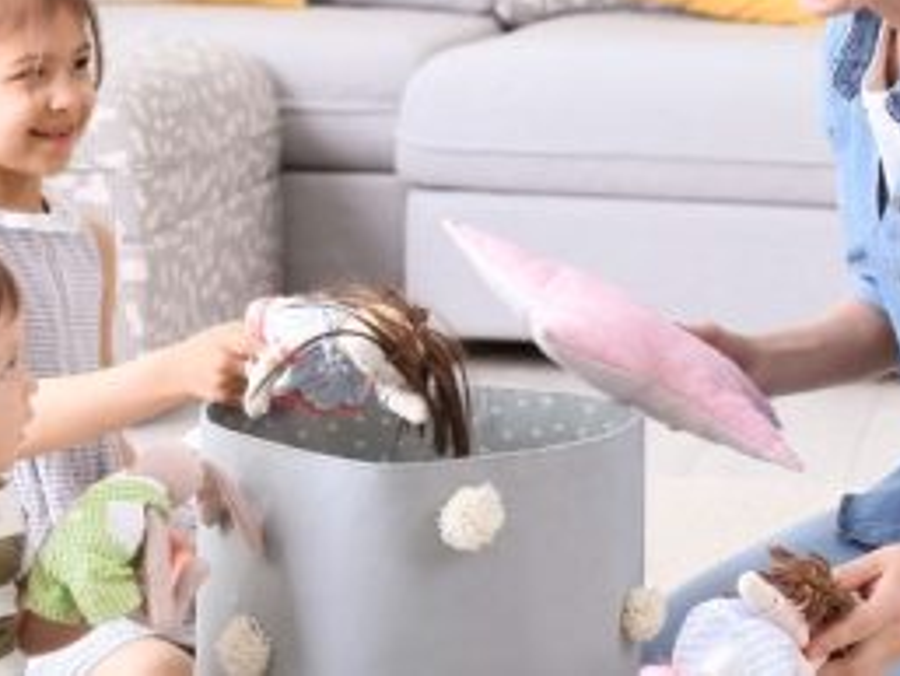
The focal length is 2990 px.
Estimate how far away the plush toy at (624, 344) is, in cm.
192.5
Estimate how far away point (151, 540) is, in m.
1.842
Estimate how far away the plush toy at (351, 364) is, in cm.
182.6
